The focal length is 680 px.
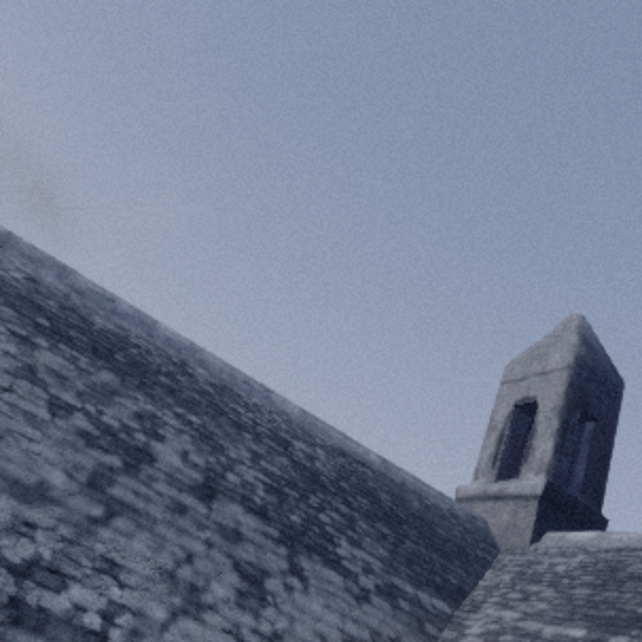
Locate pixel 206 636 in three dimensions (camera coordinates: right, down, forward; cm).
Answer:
(-77, 218, 500)

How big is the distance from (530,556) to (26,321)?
6508 mm

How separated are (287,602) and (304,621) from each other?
200 millimetres

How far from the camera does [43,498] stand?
16.6 feet

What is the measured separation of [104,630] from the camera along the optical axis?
4537 millimetres

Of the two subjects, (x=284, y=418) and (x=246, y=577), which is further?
(x=284, y=418)

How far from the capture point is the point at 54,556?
474 centimetres

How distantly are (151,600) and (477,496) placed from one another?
6625 mm

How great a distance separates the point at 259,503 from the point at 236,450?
0.75 meters

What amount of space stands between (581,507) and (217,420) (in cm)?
549

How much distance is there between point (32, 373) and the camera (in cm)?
620

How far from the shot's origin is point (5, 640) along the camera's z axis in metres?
4.09

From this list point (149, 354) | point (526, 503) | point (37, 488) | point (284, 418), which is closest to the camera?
point (37, 488)

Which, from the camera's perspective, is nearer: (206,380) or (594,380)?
(206,380)

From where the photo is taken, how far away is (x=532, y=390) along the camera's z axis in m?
10.9

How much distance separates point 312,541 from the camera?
22.1 ft

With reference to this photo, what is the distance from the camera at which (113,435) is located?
243 inches

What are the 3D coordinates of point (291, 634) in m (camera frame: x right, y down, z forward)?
(-0.20, 2.42, 5.55)

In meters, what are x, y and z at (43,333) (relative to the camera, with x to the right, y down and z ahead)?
(-2.68, 0.10, 6.86)

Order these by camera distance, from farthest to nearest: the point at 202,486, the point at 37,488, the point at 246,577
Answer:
1. the point at 202,486
2. the point at 246,577
3. the point at 37,488

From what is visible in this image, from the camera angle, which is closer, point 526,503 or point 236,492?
point 236,492

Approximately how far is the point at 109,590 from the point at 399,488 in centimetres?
488

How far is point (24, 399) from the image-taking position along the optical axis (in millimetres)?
5831
